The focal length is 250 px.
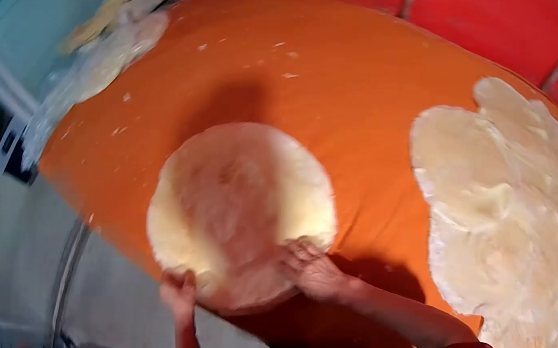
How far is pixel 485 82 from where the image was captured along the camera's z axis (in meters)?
0.64

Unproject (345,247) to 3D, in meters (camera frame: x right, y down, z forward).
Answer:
(0.130, 0.144, 0.459)

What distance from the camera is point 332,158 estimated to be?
556 mm

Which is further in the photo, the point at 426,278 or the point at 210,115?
the point at 210,115

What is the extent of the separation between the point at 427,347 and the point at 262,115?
0.62 m

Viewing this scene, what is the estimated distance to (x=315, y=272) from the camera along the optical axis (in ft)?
1.22

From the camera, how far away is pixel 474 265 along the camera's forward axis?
40.4 centimetres

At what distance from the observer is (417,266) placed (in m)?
0.42

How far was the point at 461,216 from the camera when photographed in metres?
0.46

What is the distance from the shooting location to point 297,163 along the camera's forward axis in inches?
19.11

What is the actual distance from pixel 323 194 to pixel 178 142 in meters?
0.39

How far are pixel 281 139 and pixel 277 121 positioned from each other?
0.405 ft

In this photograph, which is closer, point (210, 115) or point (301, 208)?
point (301, 208)

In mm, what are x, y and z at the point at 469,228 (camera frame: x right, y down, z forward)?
(443, 121, 439)

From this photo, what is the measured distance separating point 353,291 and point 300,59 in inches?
26.25

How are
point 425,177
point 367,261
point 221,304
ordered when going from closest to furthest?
point 221,304
point 367,261
point 425,177

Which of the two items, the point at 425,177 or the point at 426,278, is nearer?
the point at 426,278

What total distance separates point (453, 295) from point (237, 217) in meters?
0.49

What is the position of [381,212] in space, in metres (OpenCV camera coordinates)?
(0.215, 0.079, 0.488)

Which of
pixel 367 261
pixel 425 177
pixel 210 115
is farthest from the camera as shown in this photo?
pixel 210 115

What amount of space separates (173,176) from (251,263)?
0.824ft

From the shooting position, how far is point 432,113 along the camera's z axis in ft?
1.92

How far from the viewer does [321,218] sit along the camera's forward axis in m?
0.46
